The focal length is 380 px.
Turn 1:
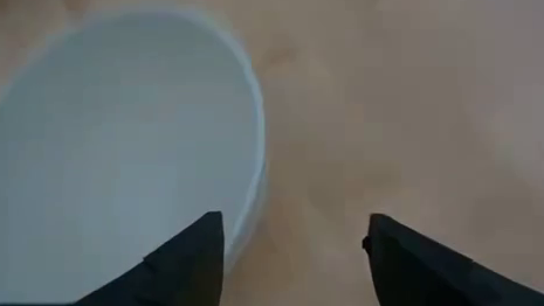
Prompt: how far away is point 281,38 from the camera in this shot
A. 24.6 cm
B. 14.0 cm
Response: A.

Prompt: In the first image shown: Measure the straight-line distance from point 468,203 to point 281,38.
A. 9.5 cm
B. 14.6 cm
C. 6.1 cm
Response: B.

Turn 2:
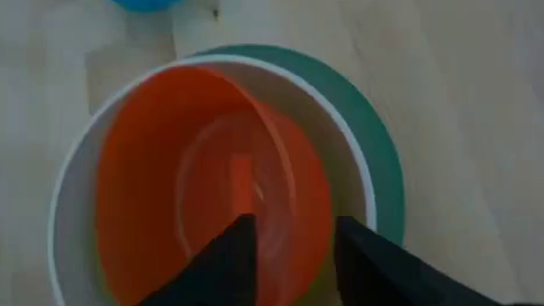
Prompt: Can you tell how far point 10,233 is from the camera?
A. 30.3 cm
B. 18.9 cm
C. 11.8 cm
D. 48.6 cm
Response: A.

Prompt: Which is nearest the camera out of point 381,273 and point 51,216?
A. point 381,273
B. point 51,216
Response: A.

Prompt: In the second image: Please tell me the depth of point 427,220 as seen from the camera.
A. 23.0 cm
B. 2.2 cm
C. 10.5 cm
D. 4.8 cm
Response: A.

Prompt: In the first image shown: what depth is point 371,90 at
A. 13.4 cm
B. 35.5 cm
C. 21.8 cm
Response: C.

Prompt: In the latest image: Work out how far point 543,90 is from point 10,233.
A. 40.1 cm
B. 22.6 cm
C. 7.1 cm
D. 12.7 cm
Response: A.

